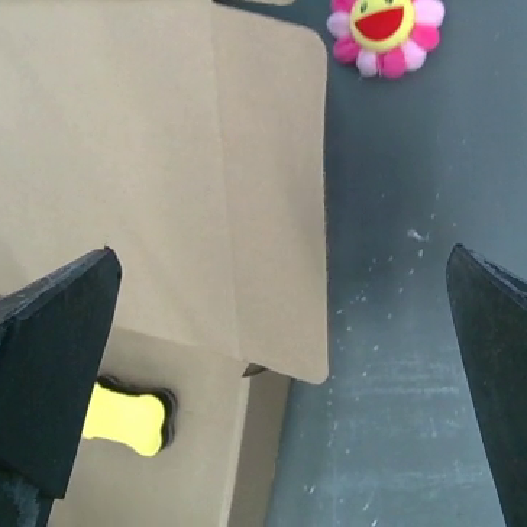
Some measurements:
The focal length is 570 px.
Input: In the picture, is the cardboard at [51, 99] further left or further right than the flower toy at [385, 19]?
1: right
2: left
Output: 2
Input: Is the cardboard at [51, 99] down or up from the flower toy, going by the image?
1: up
2: down
Output: 2
Input: Advancing 7 cm: do the gripper fingertips pass the cardboard at [51, 99]?
1: Yes
2: No
Output: 2
